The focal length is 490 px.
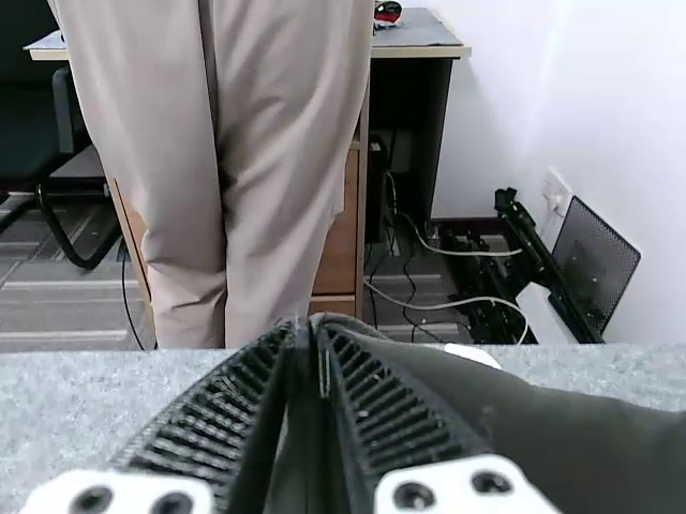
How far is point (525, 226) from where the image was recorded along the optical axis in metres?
1.154

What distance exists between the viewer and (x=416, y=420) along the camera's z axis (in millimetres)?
89

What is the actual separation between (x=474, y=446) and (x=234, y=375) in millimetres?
49

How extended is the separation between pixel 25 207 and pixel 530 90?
5.436 ft

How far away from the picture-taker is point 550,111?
1.075 m

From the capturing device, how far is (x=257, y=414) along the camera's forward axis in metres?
0.093

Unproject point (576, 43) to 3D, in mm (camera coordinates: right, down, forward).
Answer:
(482, -407, 959)

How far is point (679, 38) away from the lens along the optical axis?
703mm

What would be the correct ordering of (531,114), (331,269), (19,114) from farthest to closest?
(19,114) → (531,114) → (331,269)

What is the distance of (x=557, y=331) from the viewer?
0.919 m

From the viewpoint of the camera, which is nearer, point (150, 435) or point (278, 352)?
point (150, 435)

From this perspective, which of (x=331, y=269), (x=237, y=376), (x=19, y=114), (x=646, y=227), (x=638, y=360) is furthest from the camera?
(x=19, y=114)

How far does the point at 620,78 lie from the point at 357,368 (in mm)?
942

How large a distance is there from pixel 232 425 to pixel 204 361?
28.3cm

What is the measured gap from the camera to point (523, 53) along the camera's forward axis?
1.085 metres

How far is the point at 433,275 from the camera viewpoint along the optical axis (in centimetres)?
131.3

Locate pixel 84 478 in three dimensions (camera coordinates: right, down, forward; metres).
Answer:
(-0.037, 0.034, 0.073)

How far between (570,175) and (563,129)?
0.102 m

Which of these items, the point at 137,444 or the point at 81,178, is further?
the point at 81,178

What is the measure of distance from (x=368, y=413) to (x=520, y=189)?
1.260 m

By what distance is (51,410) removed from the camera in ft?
1.112

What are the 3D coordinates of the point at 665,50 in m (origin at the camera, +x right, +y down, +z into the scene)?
(0.505, -0.302, 0.733)

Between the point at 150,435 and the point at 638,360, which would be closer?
the point at 150,435
